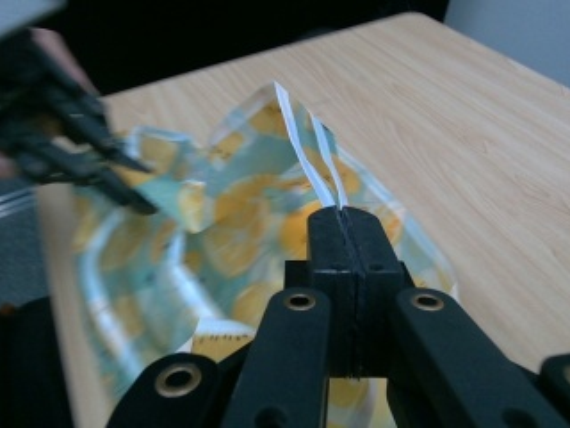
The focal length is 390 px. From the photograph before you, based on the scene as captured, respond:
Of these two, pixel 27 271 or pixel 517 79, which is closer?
pixel 517 79

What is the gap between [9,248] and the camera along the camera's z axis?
1139 millimetres

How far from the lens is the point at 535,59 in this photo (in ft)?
4.368

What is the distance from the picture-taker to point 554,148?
0.389m

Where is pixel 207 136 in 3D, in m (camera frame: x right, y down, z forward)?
(-0.083, -0.084, 0.426)

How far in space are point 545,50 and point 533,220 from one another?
1316mm

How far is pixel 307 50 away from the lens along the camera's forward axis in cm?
55.3

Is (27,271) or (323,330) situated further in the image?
(27,271)

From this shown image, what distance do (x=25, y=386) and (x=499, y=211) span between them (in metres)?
0.422

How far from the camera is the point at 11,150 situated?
0.709 ft

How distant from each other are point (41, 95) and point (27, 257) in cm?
107.6

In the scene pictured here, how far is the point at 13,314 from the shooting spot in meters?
0.398

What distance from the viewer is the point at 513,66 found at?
1.651 ft

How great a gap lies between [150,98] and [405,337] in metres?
0.484

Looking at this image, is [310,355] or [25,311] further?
[25,311]

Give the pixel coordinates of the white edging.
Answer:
[307, 163]

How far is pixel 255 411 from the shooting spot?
47 mm

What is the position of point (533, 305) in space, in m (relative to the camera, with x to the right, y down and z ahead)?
(0.184, 0.068, 0.275)
